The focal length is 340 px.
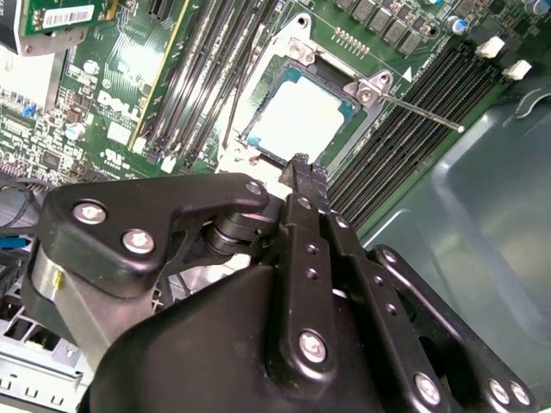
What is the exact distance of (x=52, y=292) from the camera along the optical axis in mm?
73

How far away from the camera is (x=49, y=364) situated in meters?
0.234

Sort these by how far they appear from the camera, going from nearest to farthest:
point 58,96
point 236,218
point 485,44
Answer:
point 236,218, point 485,44, point 58,96

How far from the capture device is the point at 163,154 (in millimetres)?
214

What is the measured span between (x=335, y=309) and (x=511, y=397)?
0.045 metres

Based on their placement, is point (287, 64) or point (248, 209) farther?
point (287, 64)

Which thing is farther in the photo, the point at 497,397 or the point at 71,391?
the point at 71,391

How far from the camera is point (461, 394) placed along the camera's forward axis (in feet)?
0.268

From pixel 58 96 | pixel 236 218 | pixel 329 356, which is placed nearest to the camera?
pixel 329 356

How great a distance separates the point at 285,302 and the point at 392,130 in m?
0.169

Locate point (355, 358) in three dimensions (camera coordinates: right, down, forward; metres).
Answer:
(0.018, 0.033, 0.074)

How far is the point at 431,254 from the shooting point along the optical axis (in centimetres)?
19.1

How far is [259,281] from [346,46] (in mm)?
153

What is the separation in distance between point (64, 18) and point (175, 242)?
0.113 meters

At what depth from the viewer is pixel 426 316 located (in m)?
0.101

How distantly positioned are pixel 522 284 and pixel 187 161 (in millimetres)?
188

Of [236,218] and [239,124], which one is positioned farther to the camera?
[239,124]

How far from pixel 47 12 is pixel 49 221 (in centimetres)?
10.7

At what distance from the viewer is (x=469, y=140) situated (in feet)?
0.678

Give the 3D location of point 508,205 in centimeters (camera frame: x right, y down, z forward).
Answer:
(11.2, 0.0, 16.2)

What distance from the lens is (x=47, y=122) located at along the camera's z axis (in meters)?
0.219

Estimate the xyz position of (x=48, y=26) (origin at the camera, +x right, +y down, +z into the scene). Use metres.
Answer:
(-0.088, -0.070, 0.133)

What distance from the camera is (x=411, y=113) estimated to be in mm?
202
